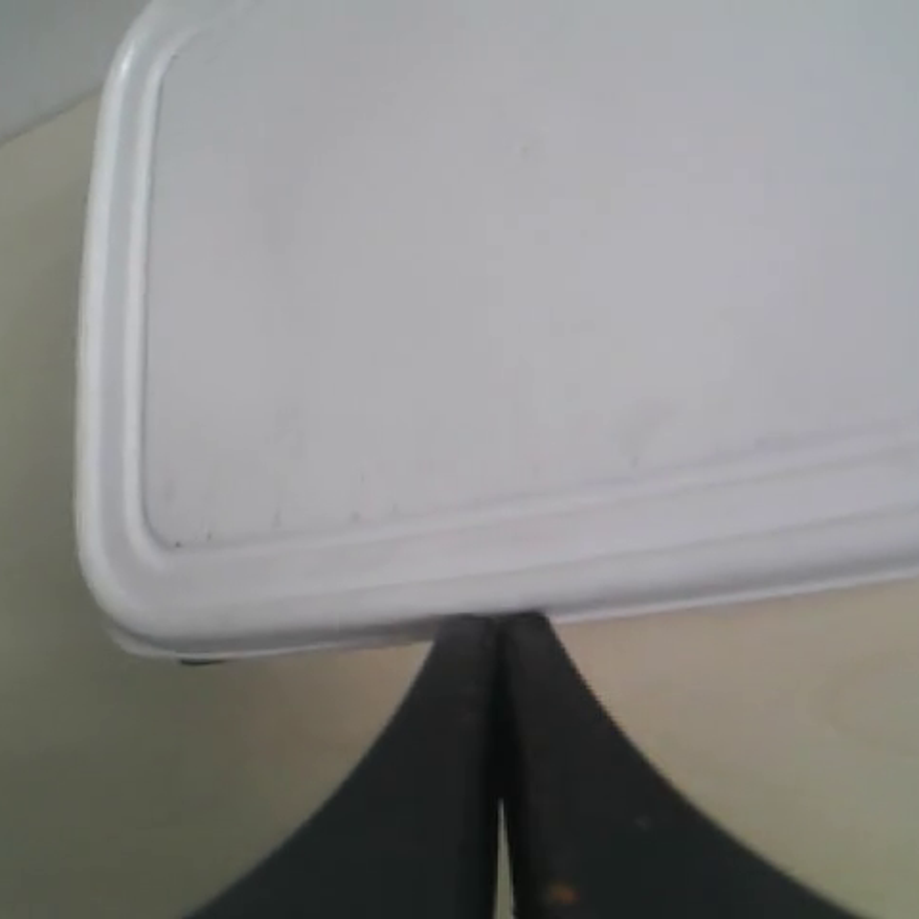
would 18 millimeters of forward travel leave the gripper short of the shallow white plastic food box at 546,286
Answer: Yes.
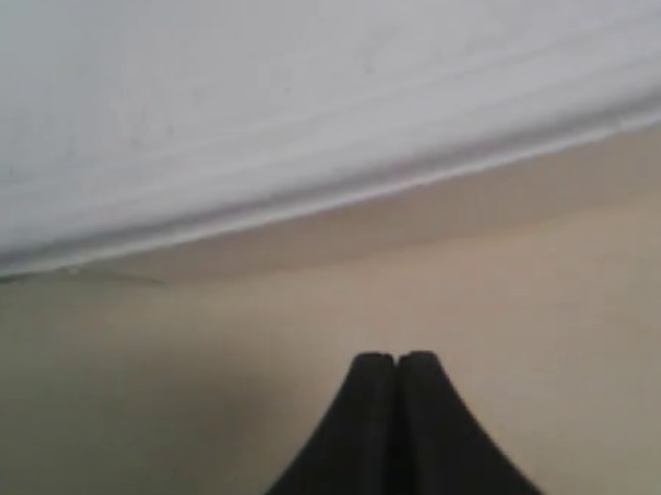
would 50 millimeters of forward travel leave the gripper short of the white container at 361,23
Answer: No.
